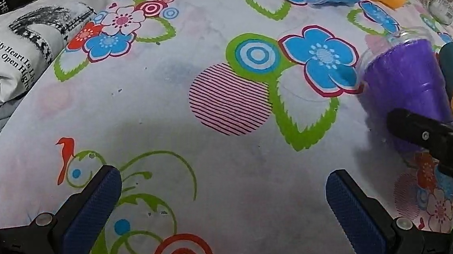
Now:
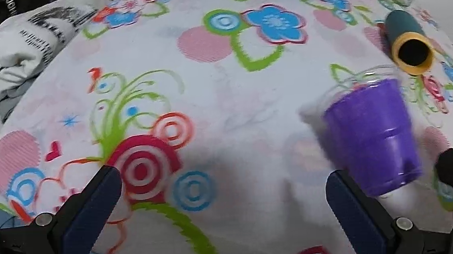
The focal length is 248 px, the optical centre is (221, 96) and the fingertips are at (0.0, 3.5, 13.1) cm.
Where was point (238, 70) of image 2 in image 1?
[280, 149]
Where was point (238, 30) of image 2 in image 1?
[277, 72]
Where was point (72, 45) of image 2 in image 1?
[39, 89]
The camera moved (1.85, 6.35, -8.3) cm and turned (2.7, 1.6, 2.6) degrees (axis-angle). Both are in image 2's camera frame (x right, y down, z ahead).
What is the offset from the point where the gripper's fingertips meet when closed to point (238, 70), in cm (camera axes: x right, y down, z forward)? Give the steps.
Same point in image 1: (280, 149)
Lens distortion: small
With the camera's turn undone = (280, 149) rotated by (-2.7, -1.6, -2.6) degrees = (276, 158)
Disparity in y = 158 − 70 = 88 px
Pixels from centre = 158 − 96 = 62 px
Depth = (focal length × move down − pixels from centre × move ahead) ÷ disparity = (248 × 6.35 − 62 × (-8.3)) ÷ 88 = (1574.8 − (-514.6)) ÷ 88 = 2089.4 ÷ 88 = 23.7 cm
Right of the camera = (x − centre x) × depth ÷ focal length = (238 − 221) × 23.7 ÷ 248 = 1.6 cm
Down from the camera = (y − centre y) × depth ÷ focal length = (70 − 96) × 23.7 ÷ 248 = -2.5 cm
From the fingertips = (right, down, depth) − fingertips = (1.6, -2.5, 23.7) − (0.0, 3.5, 13.1) = (1.6, -6.0, 10.6) cm
Between the fingers? no
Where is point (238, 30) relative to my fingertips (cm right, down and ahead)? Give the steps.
Same point in image 1: (277, 72)
Lens distortion: small
With the camera's turn undone = (277, 72) rotated by (-2.7, -1.6, -2.6) degrees = (269, 82)
Disparity in y = 82 − 30 = 52 px
Pixels from centre = 82 − 96 = -14 px
Depth = (focal length × move down − pixels from centre × move ahead) ÷ disparity = (248 × 6.35 − (-14) × (-8.3)) ÷ 52 = (1574.8 − 116.2) ÷ 52 = 1458.6 ÷ 52 = 28.0 cm
Right of the camera ≈ 2.0 cm
Down from the camera ≈ -7.6 cm
From the fingertips = (right, down, depth) − fingertips = (2.0, -7.6, 28.0) − (0.0, 3.5, 13.1) = (2.0, -11.1, 14.9) cm
Between the fingers? no
